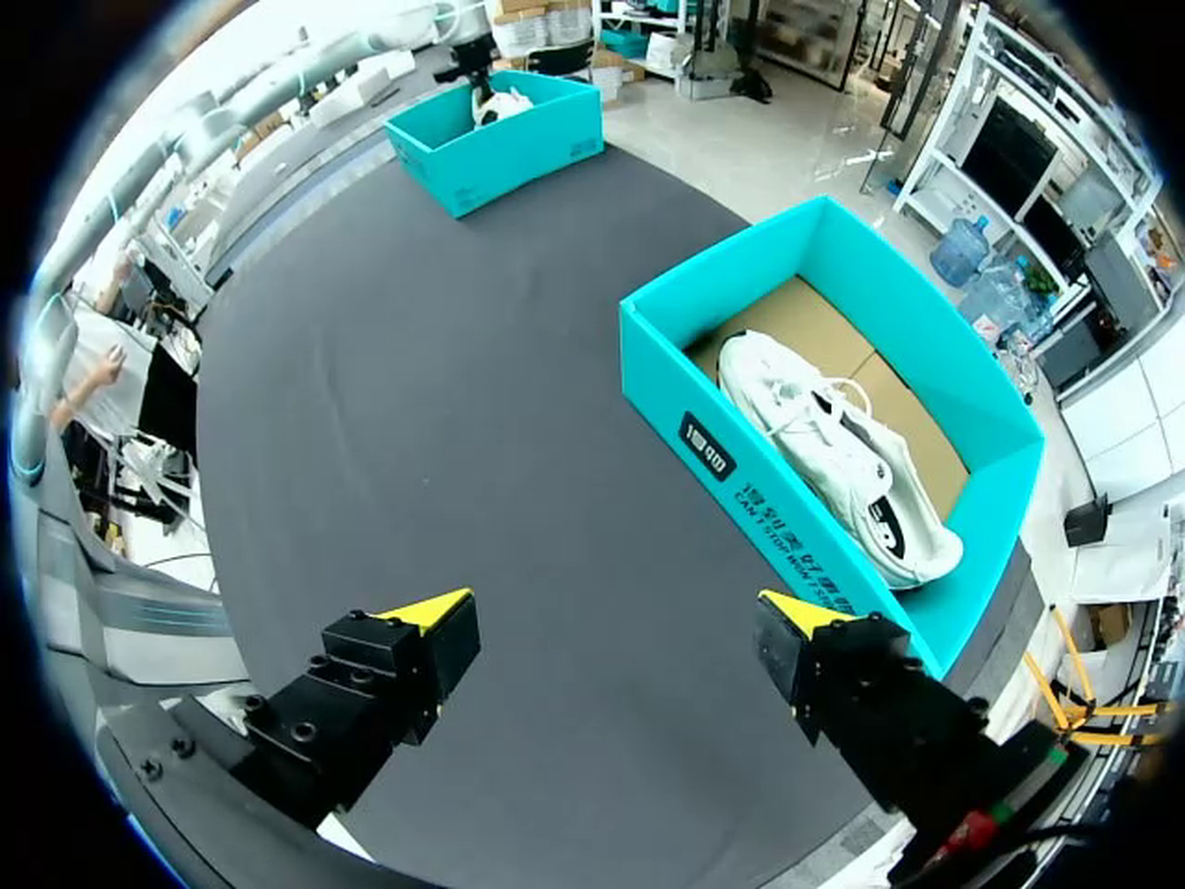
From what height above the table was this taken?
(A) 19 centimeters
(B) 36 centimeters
(B)
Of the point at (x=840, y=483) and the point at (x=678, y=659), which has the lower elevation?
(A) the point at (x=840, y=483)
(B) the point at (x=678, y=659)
(B)
